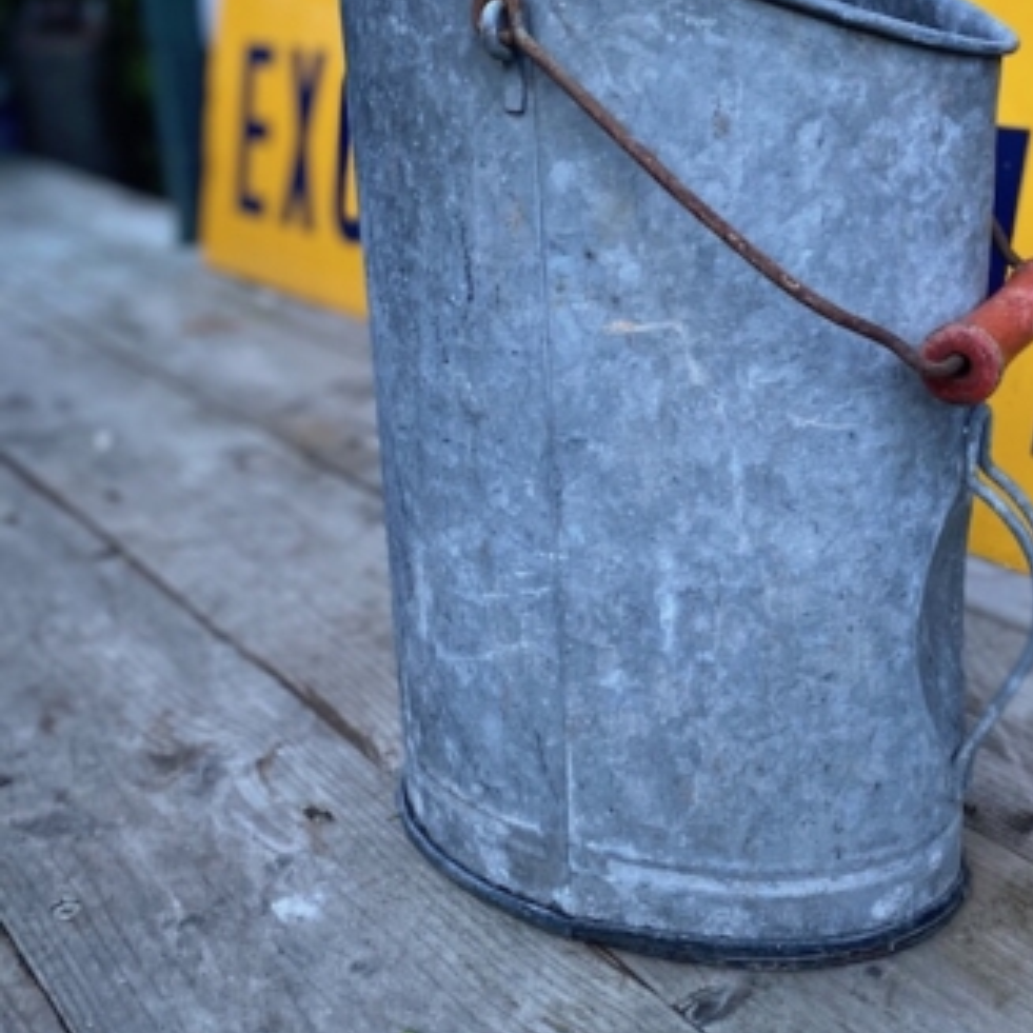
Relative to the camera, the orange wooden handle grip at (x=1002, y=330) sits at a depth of 0.787 meters.
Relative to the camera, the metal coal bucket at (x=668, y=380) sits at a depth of 0.793 meters.
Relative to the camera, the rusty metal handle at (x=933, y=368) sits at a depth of 0.779 meters.
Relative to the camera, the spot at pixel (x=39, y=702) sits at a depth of 1.055 meters.
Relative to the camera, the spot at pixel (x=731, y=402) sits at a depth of 0.792 meters.
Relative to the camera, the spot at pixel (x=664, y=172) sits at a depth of 0.752 meters.
